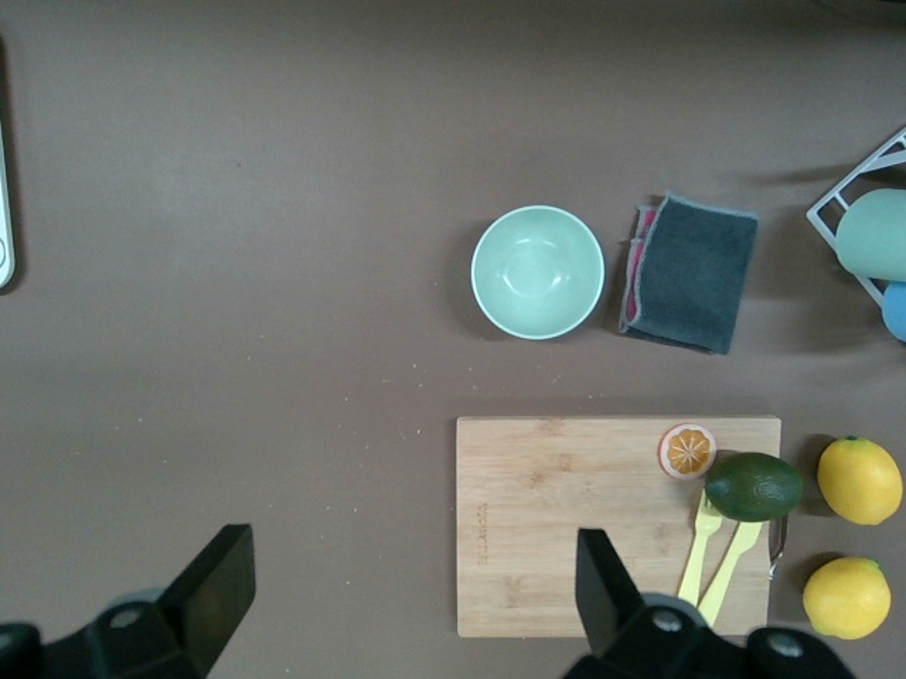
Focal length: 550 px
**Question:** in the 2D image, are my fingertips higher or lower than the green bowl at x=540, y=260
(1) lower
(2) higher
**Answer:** (1) lower

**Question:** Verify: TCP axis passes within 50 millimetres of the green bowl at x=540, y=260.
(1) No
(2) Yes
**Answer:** (1) No

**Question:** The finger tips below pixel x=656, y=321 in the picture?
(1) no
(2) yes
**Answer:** (2) yes

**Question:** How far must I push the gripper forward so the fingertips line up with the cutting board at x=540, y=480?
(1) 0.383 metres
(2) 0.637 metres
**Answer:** (1) 0.383 metres

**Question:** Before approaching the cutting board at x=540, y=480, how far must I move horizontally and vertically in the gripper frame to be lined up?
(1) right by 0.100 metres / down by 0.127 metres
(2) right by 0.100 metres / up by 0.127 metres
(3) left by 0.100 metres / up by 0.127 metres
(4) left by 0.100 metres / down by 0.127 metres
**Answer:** (1) right by 0.100 metres / down by 0.127 metres

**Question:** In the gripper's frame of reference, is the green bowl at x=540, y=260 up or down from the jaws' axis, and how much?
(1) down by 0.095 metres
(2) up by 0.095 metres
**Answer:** (2) up by 0.095 metres

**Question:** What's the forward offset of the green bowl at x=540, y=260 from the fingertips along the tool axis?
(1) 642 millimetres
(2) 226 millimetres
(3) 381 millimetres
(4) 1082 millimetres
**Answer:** (3) 381 millimetres

